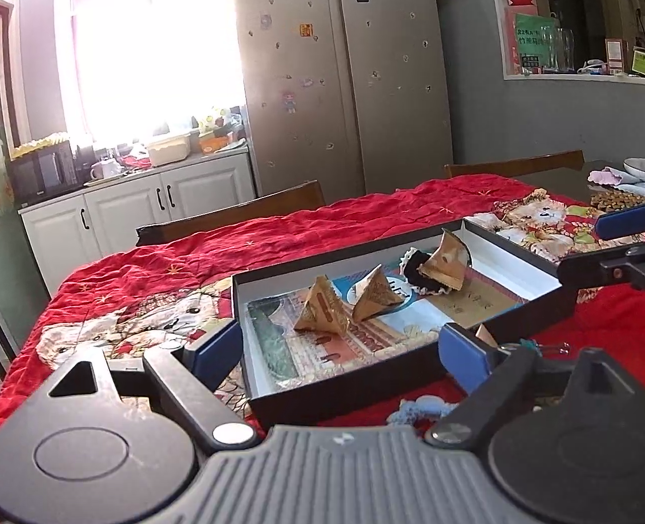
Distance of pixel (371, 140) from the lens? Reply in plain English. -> The camera is 154.2 cm from pixel (371, 140).
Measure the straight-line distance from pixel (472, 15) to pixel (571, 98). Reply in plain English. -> Looks like 63.9 cm.
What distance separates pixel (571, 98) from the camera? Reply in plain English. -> 96.6 cm.
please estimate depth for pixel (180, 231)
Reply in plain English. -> About 83.7 cm from the camera.
